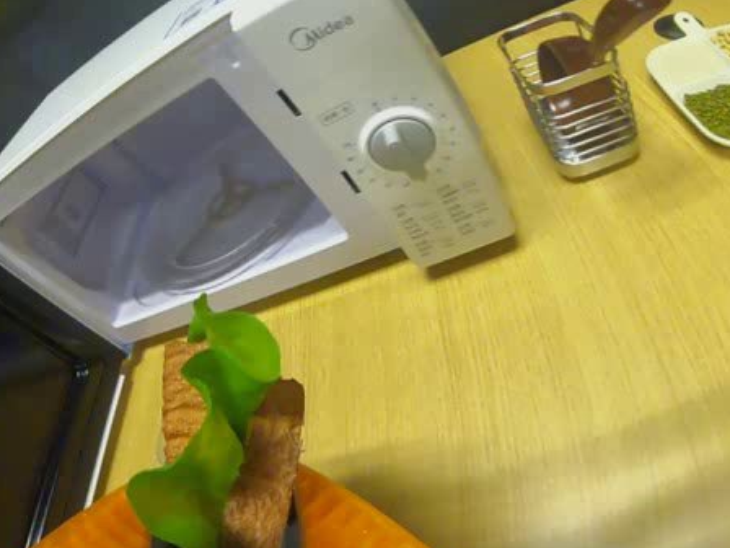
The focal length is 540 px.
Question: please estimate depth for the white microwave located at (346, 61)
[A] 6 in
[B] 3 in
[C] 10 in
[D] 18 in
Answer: [C]

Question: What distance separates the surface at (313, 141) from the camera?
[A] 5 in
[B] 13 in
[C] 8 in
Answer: [B]

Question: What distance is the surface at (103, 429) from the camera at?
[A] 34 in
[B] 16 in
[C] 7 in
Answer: [B]

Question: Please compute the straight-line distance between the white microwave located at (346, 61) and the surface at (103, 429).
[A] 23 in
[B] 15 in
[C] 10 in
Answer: [B]

